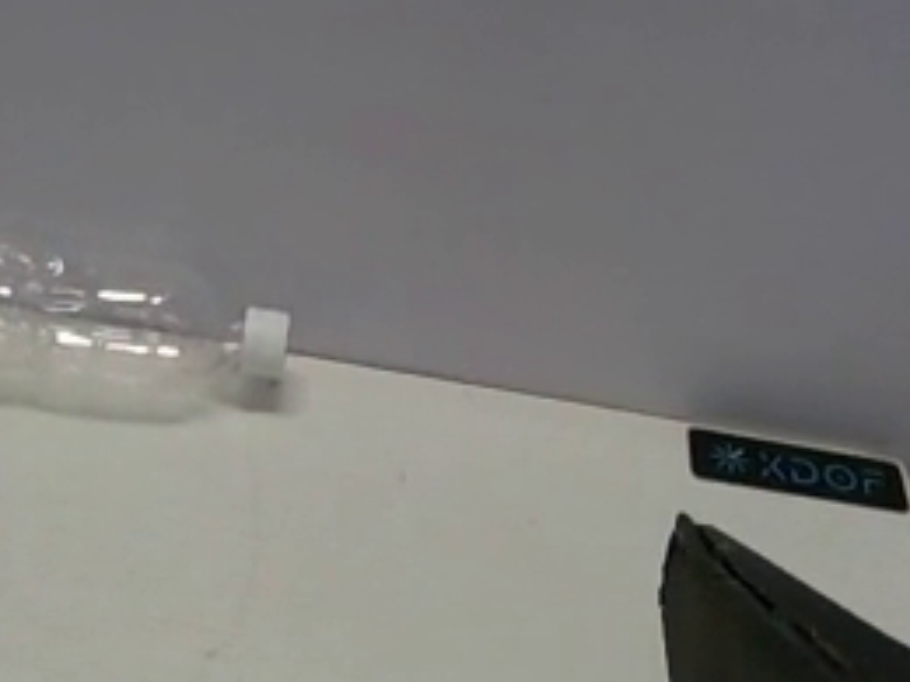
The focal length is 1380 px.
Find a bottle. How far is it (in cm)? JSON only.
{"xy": [5, 316], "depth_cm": 64.6}
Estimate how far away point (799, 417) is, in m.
0.683
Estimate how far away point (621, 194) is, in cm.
59.4
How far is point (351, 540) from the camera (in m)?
0.611
